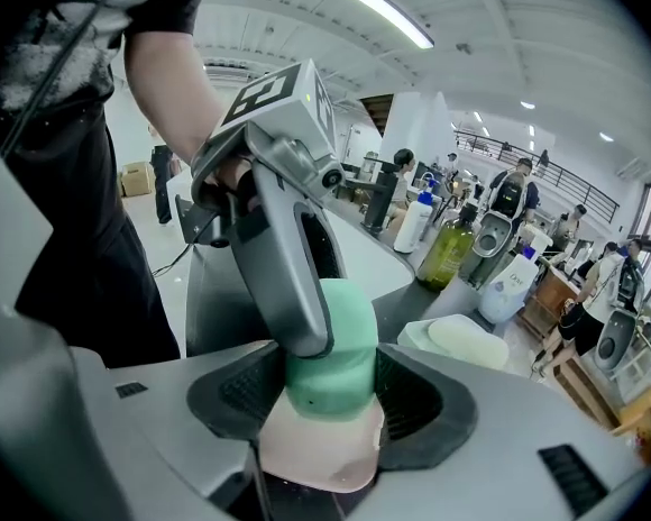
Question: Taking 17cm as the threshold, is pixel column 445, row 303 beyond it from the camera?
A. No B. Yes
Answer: B. Yes

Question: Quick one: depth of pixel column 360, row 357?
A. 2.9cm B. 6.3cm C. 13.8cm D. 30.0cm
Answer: B. 6.3cm

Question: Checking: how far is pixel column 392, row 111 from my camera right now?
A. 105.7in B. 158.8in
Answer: A. 105.7in

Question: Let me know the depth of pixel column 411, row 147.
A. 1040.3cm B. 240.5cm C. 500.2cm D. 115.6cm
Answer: B. 240.5cm

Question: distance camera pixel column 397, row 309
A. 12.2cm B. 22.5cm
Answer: B. 22.5cm

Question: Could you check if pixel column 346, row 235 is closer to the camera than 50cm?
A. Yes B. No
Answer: A. Yes

